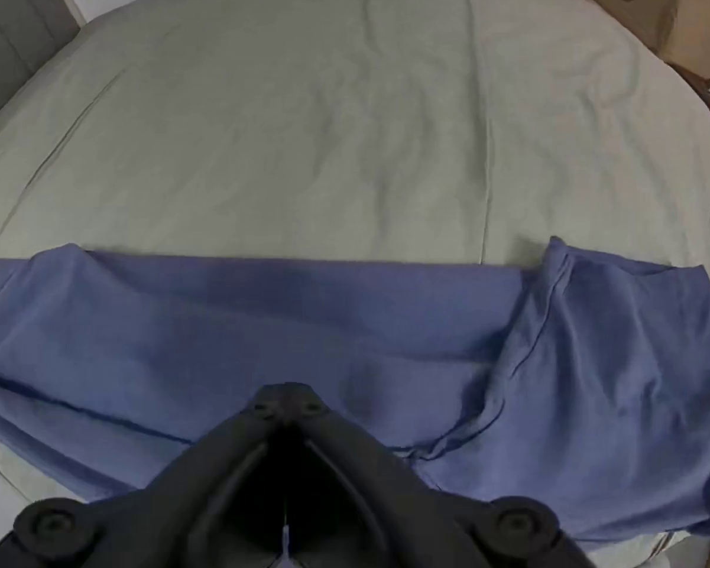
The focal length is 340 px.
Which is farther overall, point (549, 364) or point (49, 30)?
point (49, 30)

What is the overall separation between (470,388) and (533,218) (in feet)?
0.400

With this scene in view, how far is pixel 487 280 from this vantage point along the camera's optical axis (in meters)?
0.186

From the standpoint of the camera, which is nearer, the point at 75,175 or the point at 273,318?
the point at 273,318

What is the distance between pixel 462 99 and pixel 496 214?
0.414 ft

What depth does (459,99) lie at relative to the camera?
0.262 metres

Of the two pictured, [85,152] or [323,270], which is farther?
[85,152]

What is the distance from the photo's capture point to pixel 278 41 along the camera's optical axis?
0.331 metres

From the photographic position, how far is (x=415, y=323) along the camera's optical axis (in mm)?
176

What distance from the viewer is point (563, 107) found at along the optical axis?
25.8 cm

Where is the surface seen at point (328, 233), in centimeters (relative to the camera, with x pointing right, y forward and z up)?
(-1.6, 20.9, 3.2)

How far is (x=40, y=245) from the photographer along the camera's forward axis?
0.217m

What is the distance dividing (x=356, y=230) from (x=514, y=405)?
136 mm

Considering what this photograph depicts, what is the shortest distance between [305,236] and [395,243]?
0.185 ft

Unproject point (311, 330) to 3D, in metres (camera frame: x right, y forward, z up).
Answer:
(-0.022, 0.174, -0.024)

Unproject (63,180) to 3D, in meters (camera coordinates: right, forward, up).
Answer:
(-0.309, 0.253, 0.107)

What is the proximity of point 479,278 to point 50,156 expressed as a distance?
48.3cm

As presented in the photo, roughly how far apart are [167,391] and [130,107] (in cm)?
34.9

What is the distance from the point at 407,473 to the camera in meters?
0.067

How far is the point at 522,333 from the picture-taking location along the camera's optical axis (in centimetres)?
16.8

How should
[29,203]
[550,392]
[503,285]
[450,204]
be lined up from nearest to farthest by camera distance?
[550,392], [503,285], [450,204], [29,203]

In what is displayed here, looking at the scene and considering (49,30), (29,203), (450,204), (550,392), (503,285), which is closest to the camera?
(550,392)

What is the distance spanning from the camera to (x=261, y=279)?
0.191 meters
